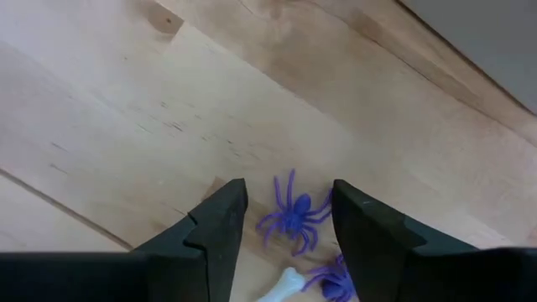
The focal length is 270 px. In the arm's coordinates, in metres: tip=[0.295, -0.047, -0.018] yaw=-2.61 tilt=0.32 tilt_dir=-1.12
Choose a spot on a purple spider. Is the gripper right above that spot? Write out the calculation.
Purple spider: pixel (293, 215)
Going straight down, the gripper lands at: (292, 195)
Offset right in the image ≈ 0.000 m
Offset up in the image ≈ -0.008 m
Image right, in the arm's axes = (cos(yaw), sin(yaw)) = (cos(-2.61), sin(-2.61)) = (-0.862, -0.507)
Image up, in the arm's axes = (-sin(yaw), cos(yaw)) = (0.507, -0.862)
Move = offset right · image right + offset up · image up = 0.000 · (-0.862, -0.507) + (-0.008) · (0.507, -0.862) = (-0.004, 0.007) m
Goal = tip + move = (0.295, -0.047) + (-0.004, 0.007) = (0.291, -0.040) m
Distance to move = √((-0.004)² + 0.007²) = 0.008 m
Lined up (within 0.02 m)? 0.008 < 0.02, so yes
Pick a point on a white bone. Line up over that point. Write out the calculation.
White bone: pixel (281, 288)
Going straight down, the gripper lands at: (292, 195)
Offset right in the image ≈ -0.005 m
Offset up in the image ≈ -0.038 m
Image right, in the arm's axes = (cos(yaw), sin(yaw)) = (cos(-2.61), sin(-2.61)) = (-0.862, -0.507)
Image up, in the arm's axes = (-sin(yaw), cos(yaw)) = (0.507, -0.862)
Move = offset right · image right + offset up · image up = -0.005 · (-0.862, -0.507) + (-0.038) · (0.507, -0.862) = (-0.015, 0.035) m
Goal = tip + move = (0.295, -0.047) + (-0.015, 0.035) = (0.280, -0.012) m
Distance to move = √((-0.015)² + 0.035²) = 0.038 m
Lined up already (within 0.02 m)? 0.038 ≥ 0.02, so no
